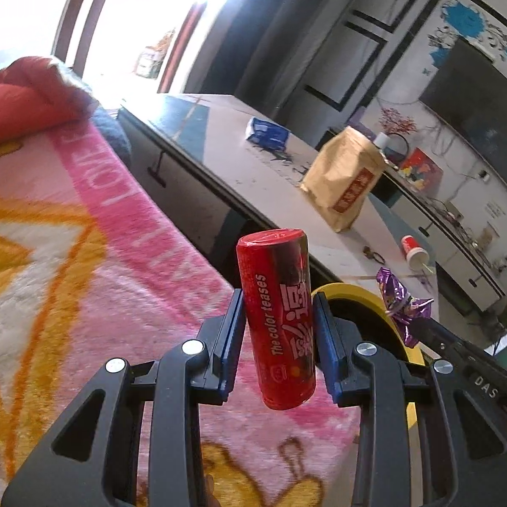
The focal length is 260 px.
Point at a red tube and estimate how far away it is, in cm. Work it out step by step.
Location: (277, 317)
Opposite edges: (248, 323), (312, 316)
Span in pixels = sqrt((312 - 248)^2 + (323 - 316)^2) = 64 px
Physical span: about 2.8 cm
Distance = focal length * physical span / span in pixels = 260 * 2.8 / 64 = 11.4 cm
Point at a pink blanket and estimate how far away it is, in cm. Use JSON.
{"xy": [83, 253], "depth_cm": 18.8}
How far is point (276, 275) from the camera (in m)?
0.106
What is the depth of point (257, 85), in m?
1.888
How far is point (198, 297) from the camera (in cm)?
22.7
